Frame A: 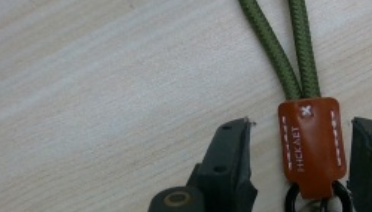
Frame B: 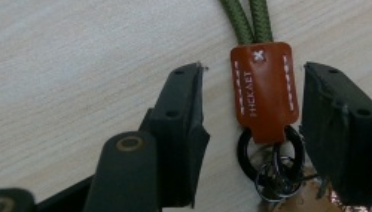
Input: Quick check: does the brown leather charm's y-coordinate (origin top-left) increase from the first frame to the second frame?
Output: no
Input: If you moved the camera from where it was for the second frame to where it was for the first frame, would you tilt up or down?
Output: up
